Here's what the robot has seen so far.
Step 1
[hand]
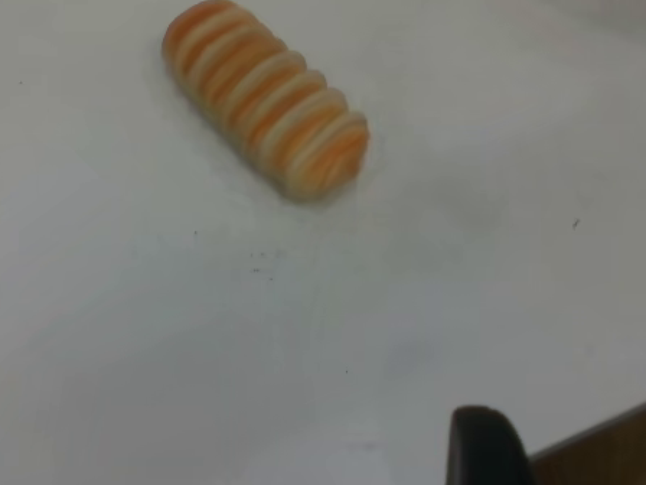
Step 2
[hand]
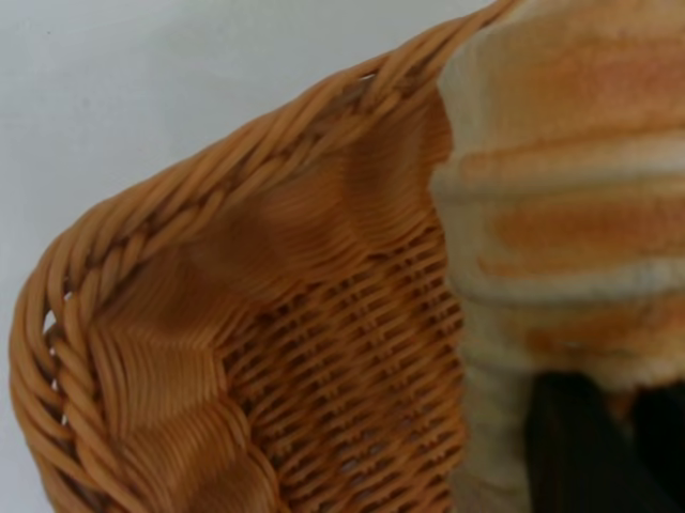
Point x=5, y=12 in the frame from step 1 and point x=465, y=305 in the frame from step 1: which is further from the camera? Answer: Point x=5, y=12 in the frame from step 1.
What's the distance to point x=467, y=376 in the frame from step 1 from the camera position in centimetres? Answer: Around 41.2cm.
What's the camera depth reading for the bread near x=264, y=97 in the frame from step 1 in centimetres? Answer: The camera is 46.1cm from the bread near x=264, y=97 in the frame from step 1.
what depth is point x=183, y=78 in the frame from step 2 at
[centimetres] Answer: Somewhere near 20.0cm.
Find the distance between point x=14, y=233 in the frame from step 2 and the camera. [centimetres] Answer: Estimated at 18.0cm.
